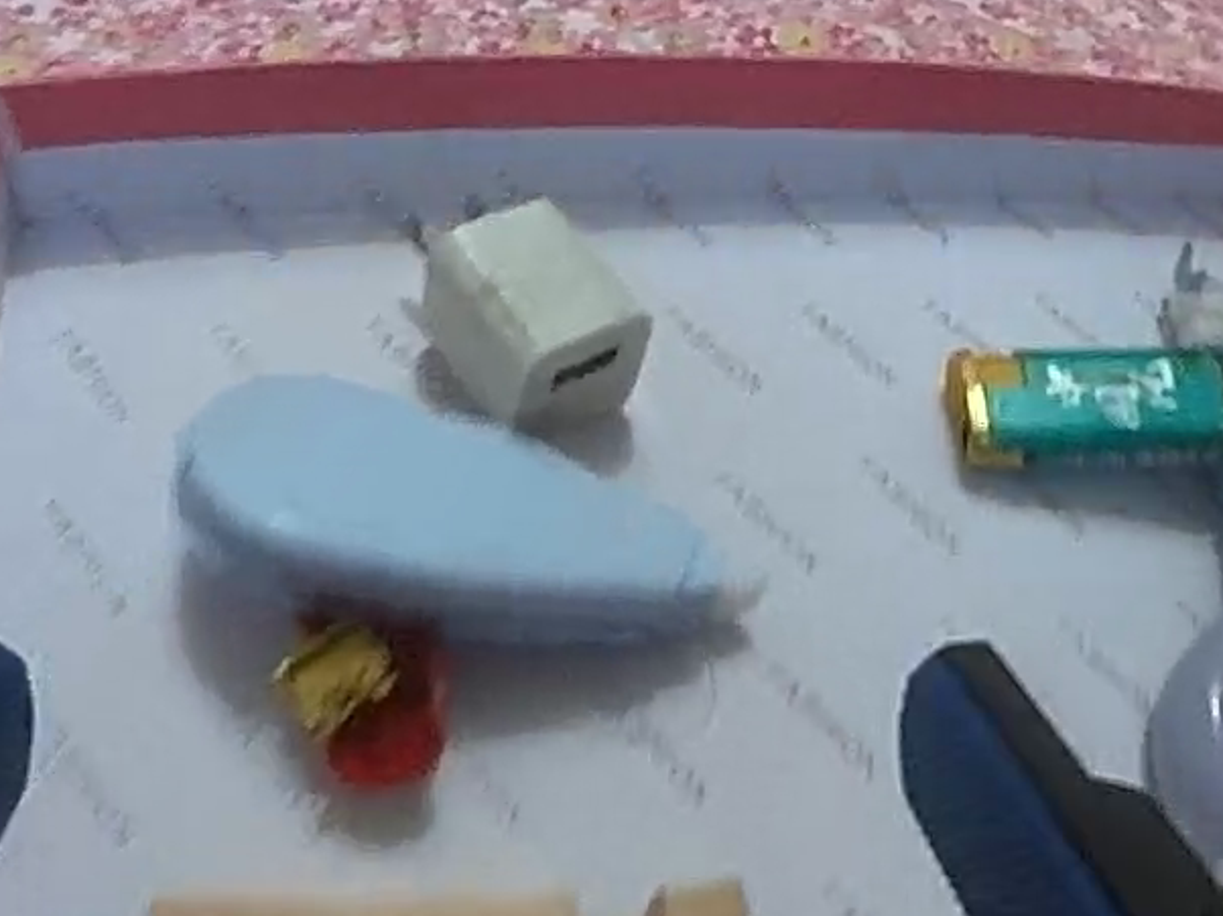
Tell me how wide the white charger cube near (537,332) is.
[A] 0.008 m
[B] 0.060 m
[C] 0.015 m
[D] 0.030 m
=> D
